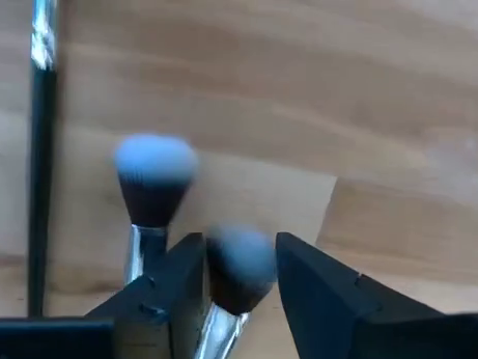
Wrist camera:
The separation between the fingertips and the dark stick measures 6.7cm.
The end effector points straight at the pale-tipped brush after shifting 0.3cm to the left and 0.7cm down.
